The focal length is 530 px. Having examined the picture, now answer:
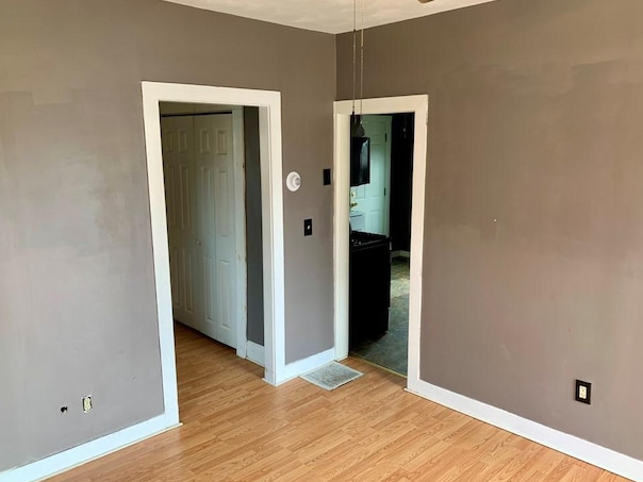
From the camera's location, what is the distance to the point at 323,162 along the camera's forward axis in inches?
152

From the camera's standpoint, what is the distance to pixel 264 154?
3544 mm

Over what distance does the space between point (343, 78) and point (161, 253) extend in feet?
5.89

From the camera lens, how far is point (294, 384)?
151 inches

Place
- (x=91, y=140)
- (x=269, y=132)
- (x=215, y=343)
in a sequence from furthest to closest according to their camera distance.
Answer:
(x=215, y=343) > (x=269, y=132) > (x=91, y=140)

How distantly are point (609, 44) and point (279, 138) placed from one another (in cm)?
194

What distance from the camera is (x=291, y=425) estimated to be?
130 inches

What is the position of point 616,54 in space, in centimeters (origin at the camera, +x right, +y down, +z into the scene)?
(140, -88, 254)

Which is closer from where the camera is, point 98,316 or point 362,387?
point 98,316

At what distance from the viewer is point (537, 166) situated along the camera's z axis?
9.43 feet

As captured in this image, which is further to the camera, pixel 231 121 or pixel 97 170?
pixel 231 121

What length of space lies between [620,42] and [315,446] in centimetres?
262

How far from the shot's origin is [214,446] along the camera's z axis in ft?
10.0

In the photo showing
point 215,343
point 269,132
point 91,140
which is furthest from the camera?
point 215,343

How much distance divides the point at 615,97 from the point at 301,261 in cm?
218

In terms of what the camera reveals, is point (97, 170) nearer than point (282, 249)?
Yes

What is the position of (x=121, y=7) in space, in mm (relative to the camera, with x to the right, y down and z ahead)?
(-1025, -1197, 2718)

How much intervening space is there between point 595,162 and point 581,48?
57cm

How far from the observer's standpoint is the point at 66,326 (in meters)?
2.73

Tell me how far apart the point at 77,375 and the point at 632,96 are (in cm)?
309

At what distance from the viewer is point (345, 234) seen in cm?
406

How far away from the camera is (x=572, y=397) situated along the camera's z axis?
114 inches

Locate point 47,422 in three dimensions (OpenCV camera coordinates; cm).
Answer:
(-141, 94, 273)
